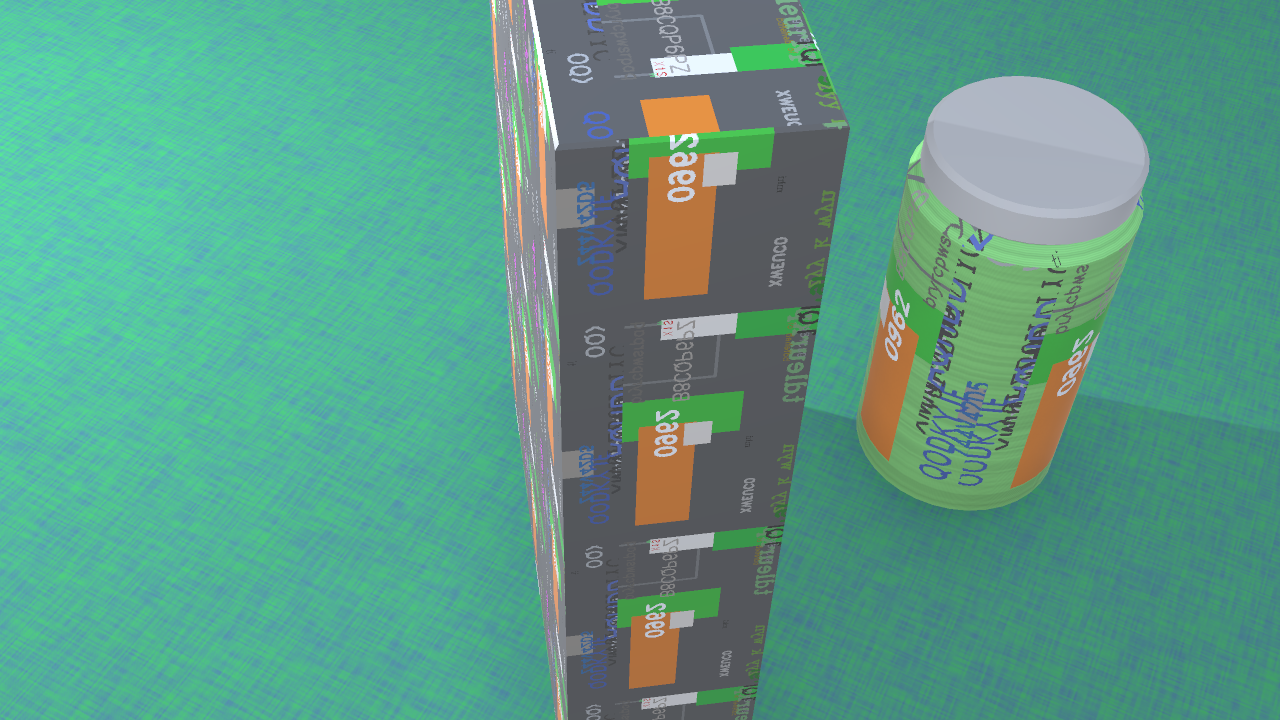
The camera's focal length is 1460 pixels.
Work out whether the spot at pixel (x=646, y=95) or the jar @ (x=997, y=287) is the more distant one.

The jar @ (x=997, y=287)

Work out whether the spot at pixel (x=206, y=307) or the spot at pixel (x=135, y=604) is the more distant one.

The spot at pixel (x=206, y=307)

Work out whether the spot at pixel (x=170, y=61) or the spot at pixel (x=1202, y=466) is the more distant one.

The spot at pixel (x=170, y=61)

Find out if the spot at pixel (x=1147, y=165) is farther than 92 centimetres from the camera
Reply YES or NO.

NO

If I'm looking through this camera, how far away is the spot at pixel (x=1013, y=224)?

45.2 centimetres

